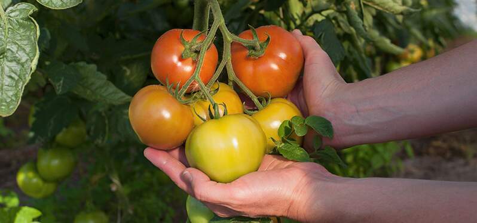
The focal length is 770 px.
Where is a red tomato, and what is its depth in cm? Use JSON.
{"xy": [269, 63], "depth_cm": 79.9}
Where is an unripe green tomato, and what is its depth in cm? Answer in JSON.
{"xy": [226, 147], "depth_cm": 72.7}
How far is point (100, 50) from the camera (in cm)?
102.0
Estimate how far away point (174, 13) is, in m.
1.127
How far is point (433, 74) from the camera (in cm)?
77.8
